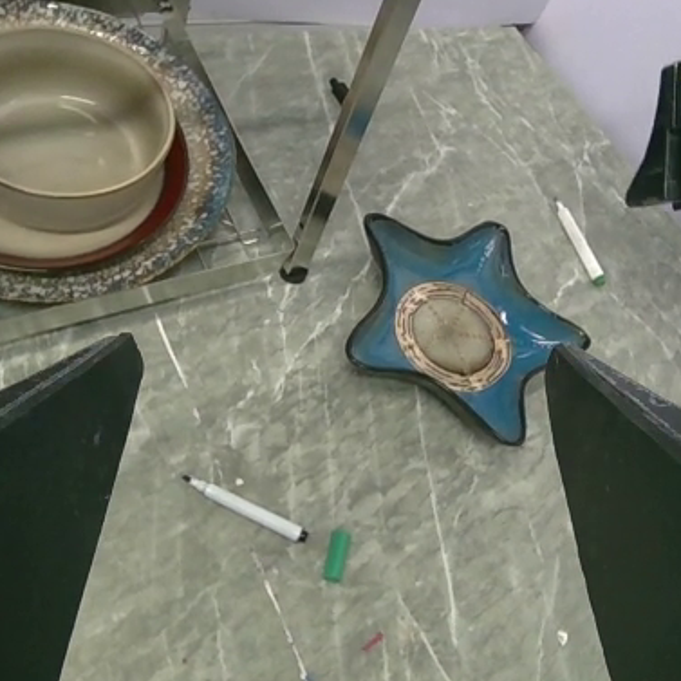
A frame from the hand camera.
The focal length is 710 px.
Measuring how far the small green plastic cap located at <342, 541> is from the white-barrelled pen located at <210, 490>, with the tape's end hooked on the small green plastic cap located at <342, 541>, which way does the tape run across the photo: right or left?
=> left
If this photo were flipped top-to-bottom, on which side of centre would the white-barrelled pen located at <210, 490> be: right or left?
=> left
